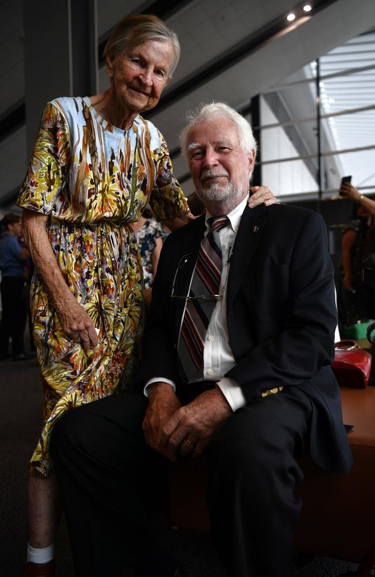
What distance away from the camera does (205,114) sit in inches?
66.2

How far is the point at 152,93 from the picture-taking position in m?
1.50

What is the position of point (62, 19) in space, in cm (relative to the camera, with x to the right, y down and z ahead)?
(-86, -186, 318)

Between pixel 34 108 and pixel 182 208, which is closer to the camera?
pixel 182 208

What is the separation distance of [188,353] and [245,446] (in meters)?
0.45

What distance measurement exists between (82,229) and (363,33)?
11.5 m

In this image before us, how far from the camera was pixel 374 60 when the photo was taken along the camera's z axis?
33.7 feet

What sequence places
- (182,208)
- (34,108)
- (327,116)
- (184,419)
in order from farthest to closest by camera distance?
(327,116) → (34,108) → (182,208) → (184,419)

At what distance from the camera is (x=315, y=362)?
1.31 metres

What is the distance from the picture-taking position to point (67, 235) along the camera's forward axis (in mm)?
1521

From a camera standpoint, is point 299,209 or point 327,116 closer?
point 299,209

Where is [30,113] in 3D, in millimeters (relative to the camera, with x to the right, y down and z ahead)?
(-1153, -1280, 3377)

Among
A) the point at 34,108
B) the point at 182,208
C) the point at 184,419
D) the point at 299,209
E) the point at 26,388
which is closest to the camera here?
the point at 184,419

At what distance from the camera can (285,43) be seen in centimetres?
978

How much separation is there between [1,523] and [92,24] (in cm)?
323

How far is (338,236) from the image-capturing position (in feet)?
32.4

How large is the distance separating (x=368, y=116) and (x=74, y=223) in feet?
34.0

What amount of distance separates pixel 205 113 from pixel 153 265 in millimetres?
1392

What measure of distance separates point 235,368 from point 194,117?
3.23ft

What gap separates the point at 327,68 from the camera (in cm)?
1084

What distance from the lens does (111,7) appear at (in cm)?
689

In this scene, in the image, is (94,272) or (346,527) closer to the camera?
(346,527)

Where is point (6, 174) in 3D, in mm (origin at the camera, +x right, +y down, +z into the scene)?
(-4198, -2645, 10688)
